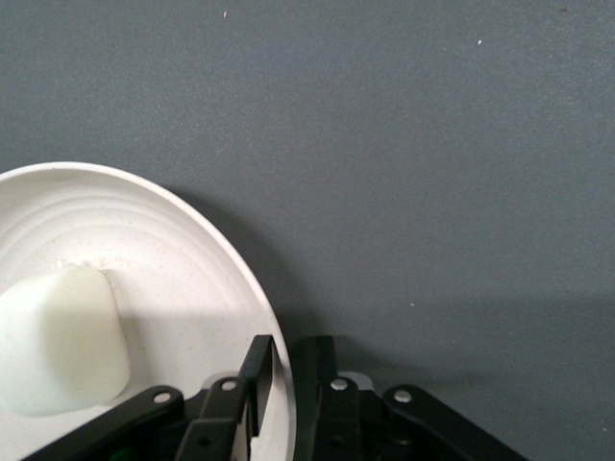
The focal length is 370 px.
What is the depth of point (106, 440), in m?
0.095
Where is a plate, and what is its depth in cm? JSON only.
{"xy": [183, 259], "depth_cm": 16.7}
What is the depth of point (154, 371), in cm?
17.1
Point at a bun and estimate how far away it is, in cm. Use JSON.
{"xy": [60, 341], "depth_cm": 13.3}
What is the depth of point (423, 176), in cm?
15.6
